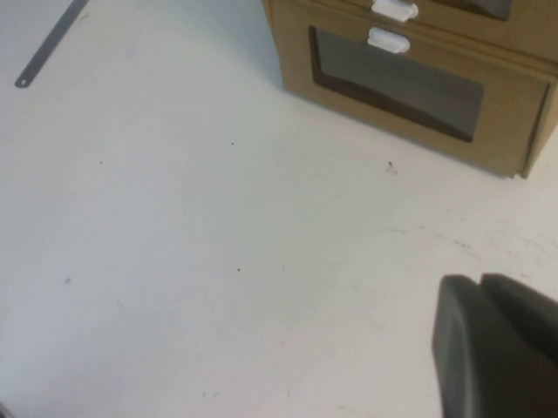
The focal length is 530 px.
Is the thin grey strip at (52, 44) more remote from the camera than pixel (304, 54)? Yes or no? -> yes
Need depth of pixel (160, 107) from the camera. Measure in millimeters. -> It's 683 mm away.
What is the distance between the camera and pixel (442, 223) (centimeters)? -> Estimated at 51.5 cm.
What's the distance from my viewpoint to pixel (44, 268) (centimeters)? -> 60.3 cm from the camera.
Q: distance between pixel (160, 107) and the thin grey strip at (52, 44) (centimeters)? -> Best guess: 25.0 cm.
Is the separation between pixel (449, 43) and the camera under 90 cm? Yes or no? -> yes
